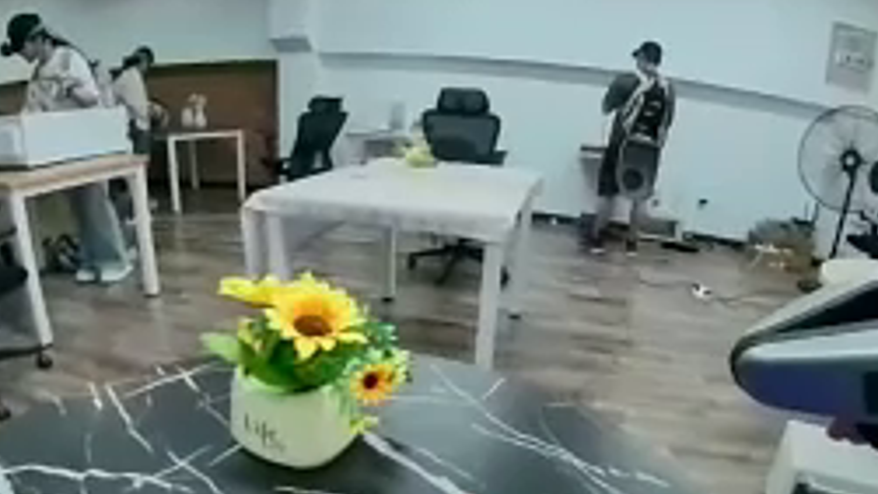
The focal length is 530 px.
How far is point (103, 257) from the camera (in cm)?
279.7
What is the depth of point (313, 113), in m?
4.128
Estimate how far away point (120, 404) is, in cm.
53.7
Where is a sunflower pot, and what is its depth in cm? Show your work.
Position in the image: (299, 432)
Edges: (233, 415), (358, 434)
Span in pixels = √((358 - 233)² + (434 - 415)²) = 126 px
True span ≈ 12.2 cm
Distance from the camera = focal length × true span / span in pixels = 530 × 12.2 / 126 = 51.3 cm
